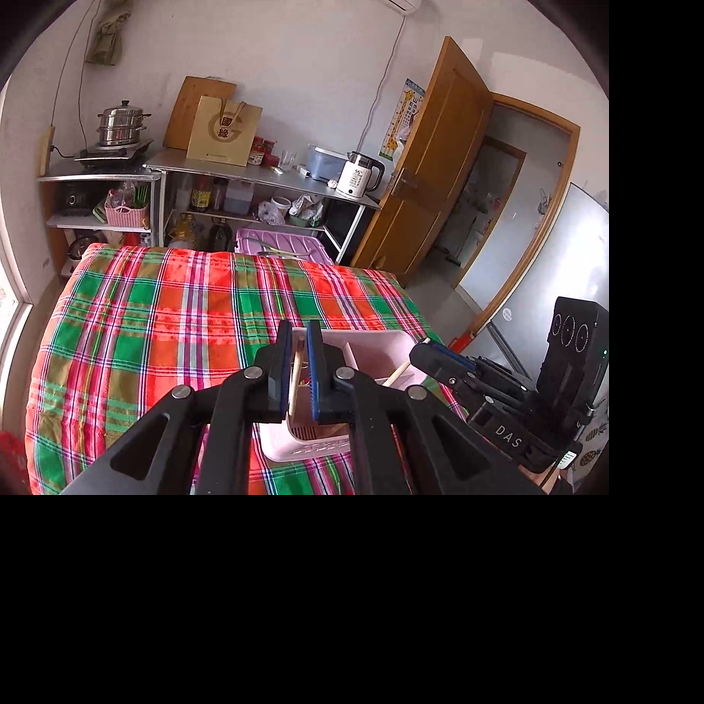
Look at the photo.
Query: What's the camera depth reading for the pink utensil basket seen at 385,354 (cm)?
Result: From where the picture was taken, the pink utensil basket seen at 385,354 is about 24.6 cm away.
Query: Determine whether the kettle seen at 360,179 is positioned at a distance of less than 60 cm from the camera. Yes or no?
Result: no
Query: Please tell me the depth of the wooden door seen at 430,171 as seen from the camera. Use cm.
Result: The picture puts the wooden door seen at 430,171 at a depth of 122.8 cm.
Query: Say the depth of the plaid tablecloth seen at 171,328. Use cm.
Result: The plaid tablecloth seen at 171,328 appears at a camera distance of 29.6 cm.
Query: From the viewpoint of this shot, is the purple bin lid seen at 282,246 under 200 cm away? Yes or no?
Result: yes
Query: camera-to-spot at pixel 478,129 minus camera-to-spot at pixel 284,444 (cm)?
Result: The camera's distance to the spot at pixel 478,129 is greater than its distance to the spot at pixel 284,444 by 98.0 cm.
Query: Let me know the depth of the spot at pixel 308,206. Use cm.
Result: Along the camera's viewing axis, the spot at pixel 308,206 is 145.4 cm out.
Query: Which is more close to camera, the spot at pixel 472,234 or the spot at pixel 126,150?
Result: Looking at the spot at pixel 472,234 and the spot at pixel 126,150, what sits nearer the lens is the spot at pixel 126,150.
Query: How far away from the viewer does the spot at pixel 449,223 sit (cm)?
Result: In this image, the depth of the spot at pixel 449,223 is roughly 308.8 cm.
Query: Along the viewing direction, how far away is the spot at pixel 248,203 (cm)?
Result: In this image, the depth of the spot at pixel 248,203 is roughly 132.6 cm.
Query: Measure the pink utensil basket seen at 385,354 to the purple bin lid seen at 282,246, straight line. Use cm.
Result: The distance from the pink utensil basket seen at 385,354 to the purple bin lid seen at 282,246 is 113.4 cm.
